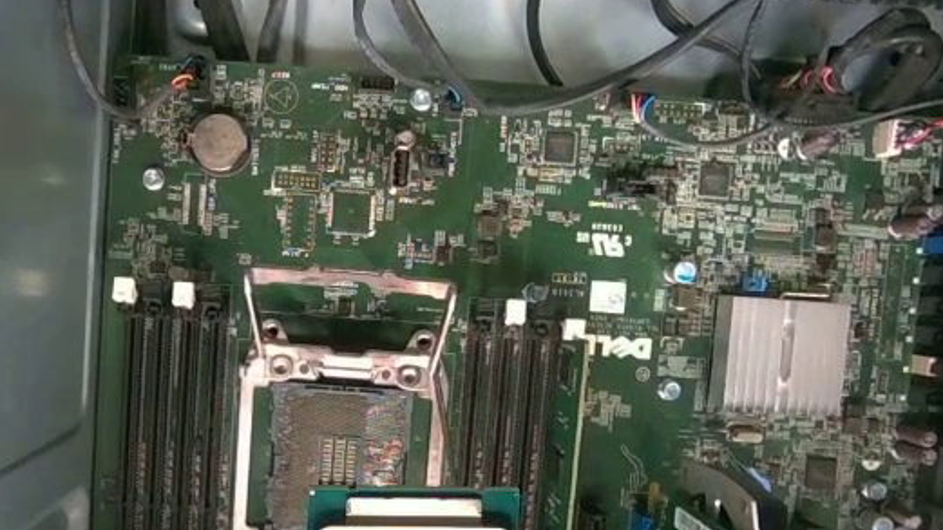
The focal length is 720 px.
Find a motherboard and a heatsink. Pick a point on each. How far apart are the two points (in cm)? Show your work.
Motherboard: pixel (377, 283), depth: about 26.3 cm
Heatsink: pixel (779, 350), depth: about 25.6 cm
Offset in the image plane: about 14.7 cm
Depth offset = 26.3 - 25.6 = 0.7 cm
Total distance = sqrt(offset in the image plane^2 + depth offset^2) = sqrt(14.7^2 + 0.7^2) = 14.7 cm
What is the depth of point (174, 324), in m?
0.262
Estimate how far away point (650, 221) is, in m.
0.264
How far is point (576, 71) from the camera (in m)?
0.274
